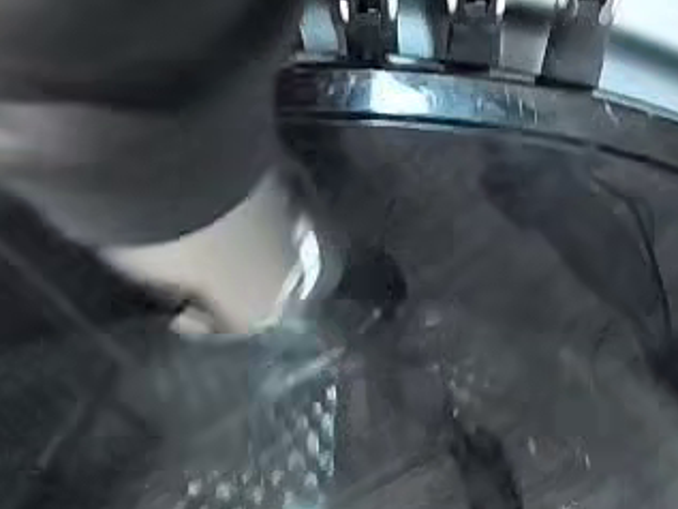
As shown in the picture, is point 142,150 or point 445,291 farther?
point 445,291

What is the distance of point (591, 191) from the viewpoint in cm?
13.4

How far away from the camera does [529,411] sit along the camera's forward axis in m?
0.184

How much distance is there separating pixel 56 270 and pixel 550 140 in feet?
0.356

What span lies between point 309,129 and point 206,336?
65mm

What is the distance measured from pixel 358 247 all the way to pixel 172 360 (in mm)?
59

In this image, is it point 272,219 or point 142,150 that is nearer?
point 142,150

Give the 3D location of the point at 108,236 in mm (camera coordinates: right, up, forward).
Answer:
(-28, 3, 87)

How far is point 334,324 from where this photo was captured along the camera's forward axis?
0.544 feet

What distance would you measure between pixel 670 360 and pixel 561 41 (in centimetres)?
9.0

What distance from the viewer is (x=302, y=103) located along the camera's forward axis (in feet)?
0.403

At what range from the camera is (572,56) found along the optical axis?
0.416 feet

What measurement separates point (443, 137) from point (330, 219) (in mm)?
30

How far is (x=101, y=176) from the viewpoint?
76 millimetres

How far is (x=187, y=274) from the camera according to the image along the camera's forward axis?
11.4 cm

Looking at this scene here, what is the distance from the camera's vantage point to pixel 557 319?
6.31 inches

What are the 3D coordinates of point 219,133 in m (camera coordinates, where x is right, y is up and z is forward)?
(-0.013, 0.014, 0.078)

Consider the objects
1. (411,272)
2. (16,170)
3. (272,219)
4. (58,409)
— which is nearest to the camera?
(16,170)

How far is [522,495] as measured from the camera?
21.2 cm

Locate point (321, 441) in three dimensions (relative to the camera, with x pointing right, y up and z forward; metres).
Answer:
(-0.004, -0.052, 0.197)

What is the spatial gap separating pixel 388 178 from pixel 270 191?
31 mm

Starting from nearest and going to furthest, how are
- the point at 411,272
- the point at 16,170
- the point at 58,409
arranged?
1. the point at 16,170
2. the point at 411,272
3. the point at 58,409

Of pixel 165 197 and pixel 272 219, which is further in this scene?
pixel 272 219
